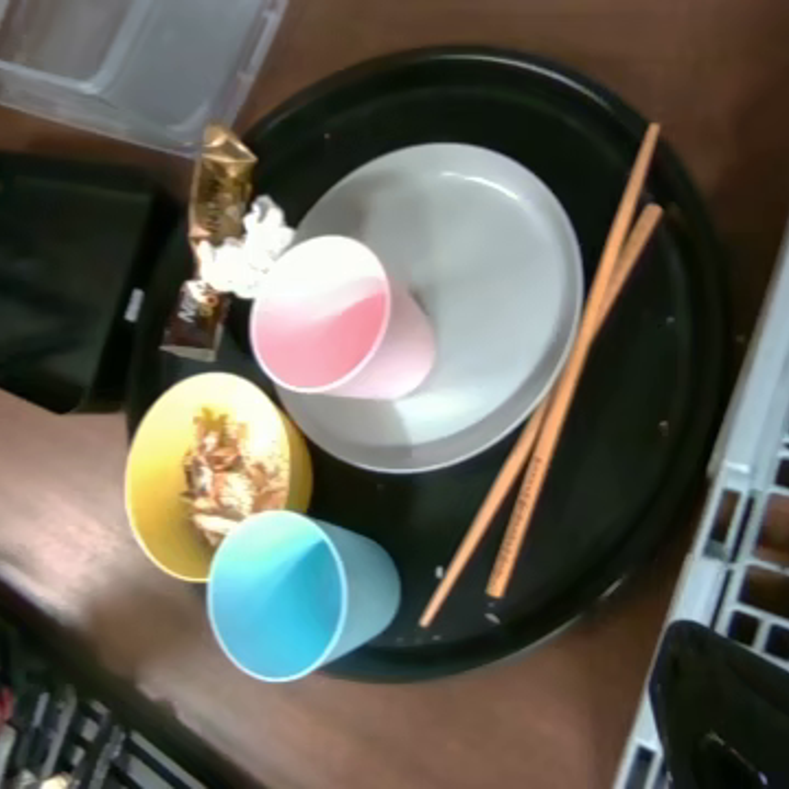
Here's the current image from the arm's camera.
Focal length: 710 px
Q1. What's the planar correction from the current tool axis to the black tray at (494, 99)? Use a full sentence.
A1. It's 0.109 m to the right and 0.055 m up in the gripper's frame.

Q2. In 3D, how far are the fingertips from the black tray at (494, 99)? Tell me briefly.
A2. My estimate: 0.392 m.

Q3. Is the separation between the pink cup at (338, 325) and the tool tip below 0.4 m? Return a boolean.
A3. True

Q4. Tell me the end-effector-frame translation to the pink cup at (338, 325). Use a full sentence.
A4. Shift 0.018 m to the right, 0.051 m down and 0.280 m forward.

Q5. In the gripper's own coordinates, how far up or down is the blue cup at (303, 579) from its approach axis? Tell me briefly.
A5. It's 0.181 m down in the gripper's frame.

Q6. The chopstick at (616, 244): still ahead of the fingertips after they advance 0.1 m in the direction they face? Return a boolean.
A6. True

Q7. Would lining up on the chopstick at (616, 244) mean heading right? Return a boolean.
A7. True

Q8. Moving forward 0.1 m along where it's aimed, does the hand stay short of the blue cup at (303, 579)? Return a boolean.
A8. True

